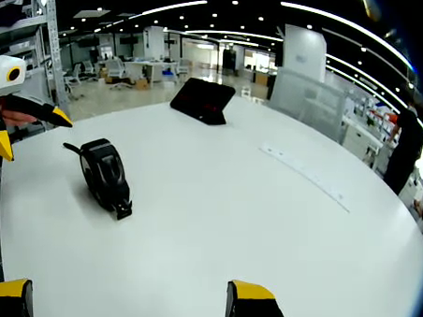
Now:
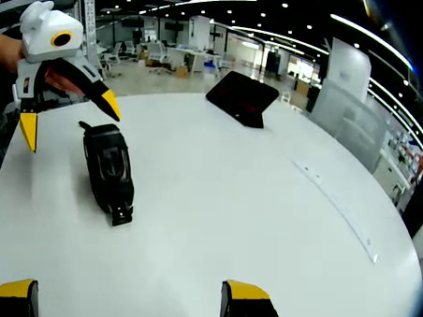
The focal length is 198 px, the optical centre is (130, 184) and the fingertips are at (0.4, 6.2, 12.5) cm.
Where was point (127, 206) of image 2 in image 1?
[126, 202]
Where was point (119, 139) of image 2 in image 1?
[112, 149]
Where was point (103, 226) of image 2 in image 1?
[108, 221]
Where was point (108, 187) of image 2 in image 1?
[108, 188]
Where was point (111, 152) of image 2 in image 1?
[110, 159]
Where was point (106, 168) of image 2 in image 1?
[106, 173]
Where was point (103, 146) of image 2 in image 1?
[101, 155]
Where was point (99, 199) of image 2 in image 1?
[101, 200]
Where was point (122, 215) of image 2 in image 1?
[124, 209]
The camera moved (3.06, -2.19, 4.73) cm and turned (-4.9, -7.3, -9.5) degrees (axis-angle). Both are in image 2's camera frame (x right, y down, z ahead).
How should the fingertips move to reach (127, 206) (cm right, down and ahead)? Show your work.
Match in image 1: (126, 202)
Lens distortion: small
With the camera's turn undone = (126, 202) rotated by (4.9, 7.3, 9.5) degrees = (150, 186)
Disparity in x = 150 - 127 = 23 px
Pixels from centre = 150 - 130 = 20 px
Depth = (focal length × move right - pixels from centre × move ahead) / disparity = (198 × 3.06 - 20 × 4.73) / 23 = (605.88 - 94.6) / 23 = 511.28 / 23 = 22.2 cm
Right of the camera = (x - centre x) × depth / focal length = (127 - 130) × 22.2 / 198 = -0.3 cm
Down from the camera = (y - centre y) × depth / focal length = (206 - 184) × 22.2 / 198 = 2.5 cm
From the fingertips = (right, down, depth) - fingertips = (-0.3, 2.5, 22.2) - (0.4, 6.2, 12.5) = (-0.7, -3.7, 9.7) cm
Between the fingers? no
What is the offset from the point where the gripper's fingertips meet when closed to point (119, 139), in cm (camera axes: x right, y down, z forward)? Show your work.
Match in image 1: (112, 149)
Lens distortion: small
With the camera's turn undone = (112, 149) rotated by (4.9, 7.3, 9.5) degrees = (145, 131)
Disparity in x = 145 - 119 = 26 px
Pixels from centre = 145 - 130 = 15 px
Depth = (focal length × move right - pixels from centre × move ahead) / disparity = (198 × 3.06 - 15 × 4.73) / 26 = (605.88 - 70.95) / 26 = 534.93 / 26 = 20.6 cm
Right of the camera = (x - centre x) × depth / focal length = (119 - 130) × 20.6 / 198 = -1.1 cm
Down from the camera = (y - centre y) × depth / focal length = (139 - 184) × 20.6 / 198 = -4.7 cm
From the fingertips = (right, down, depth) - fingertips = (-1.1, -4.7, 20.6) - (0.4, 6.2, 12.5) = (-1.5, -10.9, 8.1) cm
Between the fingers? no
